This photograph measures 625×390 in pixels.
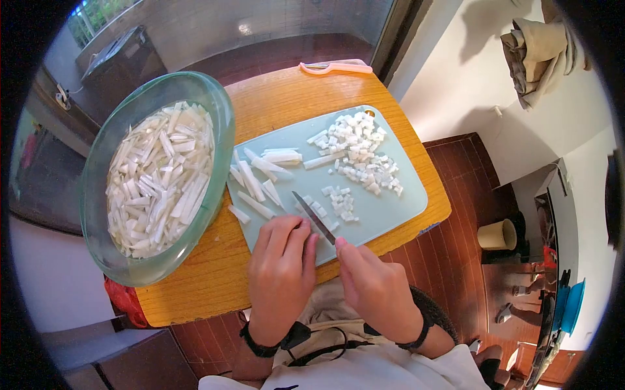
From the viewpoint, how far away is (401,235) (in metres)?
0.292

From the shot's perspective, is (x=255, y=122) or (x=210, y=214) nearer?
(x=210, y=214)

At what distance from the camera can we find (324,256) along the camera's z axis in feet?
0.895

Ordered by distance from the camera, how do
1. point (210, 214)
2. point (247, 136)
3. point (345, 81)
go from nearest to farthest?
point (210, 214)
point (247, 136)
point (345, 81)

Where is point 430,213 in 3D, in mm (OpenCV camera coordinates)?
(197, 21, 304)

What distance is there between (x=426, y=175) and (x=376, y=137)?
11.3 centimetres

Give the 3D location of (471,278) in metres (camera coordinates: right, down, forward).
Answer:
(1.095, 0.544, 1.022)

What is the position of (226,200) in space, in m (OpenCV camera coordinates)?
(-0.131, -0.002, 0.274)

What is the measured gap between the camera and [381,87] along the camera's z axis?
0.359m

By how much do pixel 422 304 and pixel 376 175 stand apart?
361mm

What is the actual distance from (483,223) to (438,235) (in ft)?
1.773

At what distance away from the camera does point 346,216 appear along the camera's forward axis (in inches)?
11.15

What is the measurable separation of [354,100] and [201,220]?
0.329 metres

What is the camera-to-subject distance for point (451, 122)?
3.543ft

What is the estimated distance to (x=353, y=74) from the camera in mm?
360

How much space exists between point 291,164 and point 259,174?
0.051 metres

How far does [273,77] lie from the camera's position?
345 mm

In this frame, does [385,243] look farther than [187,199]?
Yes

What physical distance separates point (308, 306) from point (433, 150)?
1359mm

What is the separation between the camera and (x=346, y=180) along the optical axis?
29.7 centimetres

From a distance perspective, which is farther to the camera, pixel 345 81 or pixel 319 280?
pixel 345 81

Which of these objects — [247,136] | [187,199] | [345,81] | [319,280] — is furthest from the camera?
[345,81]

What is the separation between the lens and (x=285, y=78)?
0.347 meters
